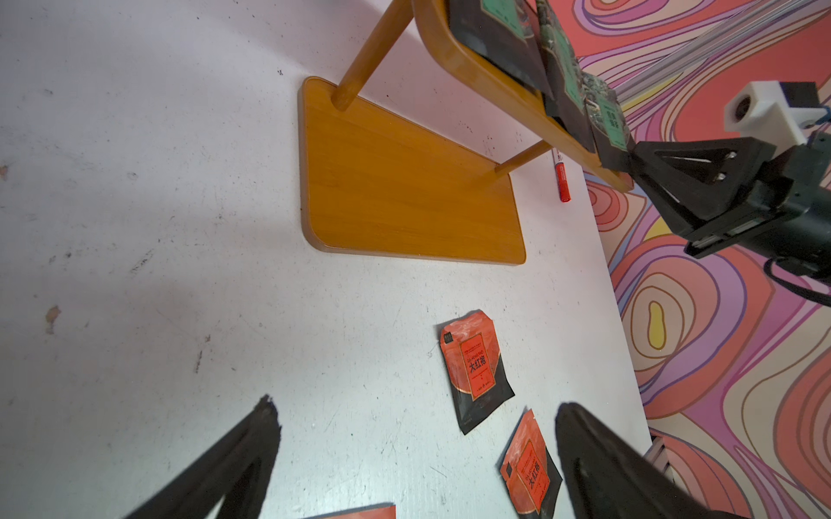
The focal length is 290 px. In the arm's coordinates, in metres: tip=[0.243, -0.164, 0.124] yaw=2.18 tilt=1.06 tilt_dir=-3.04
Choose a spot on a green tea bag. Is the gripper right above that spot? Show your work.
Green tea bag: at (567, 103)
Where the gripper would land: (294, 404)
Error right in the image ≈ 0.088 m
Error up in the image ≈ 0.161 m
Image right, in the arm's axes = (cos(yaw), sin(yaw)) = (cos(2.18), sin(2.18)) = (-0.572, 0.820)
Image up, in the arm's axes = (-sin(yaw), cos(yaw)) = (-0.820, -0.572)
Move = error right × image right + error up × image up = 0.088 × (-0.572, 0.820) + 0.161 × (-0.820, -0.572) = (-0.182, -0.020) m
Goal = tip + move = (0.243, -0.164) + (-0.182, -0.020) = (0.061, -0.184) m
Length of the move = √((-0.182)² + (-0.020)²) = 0.183 m
Lined up (within 0.02 m)? 0.183 ≥ 0.02, so no
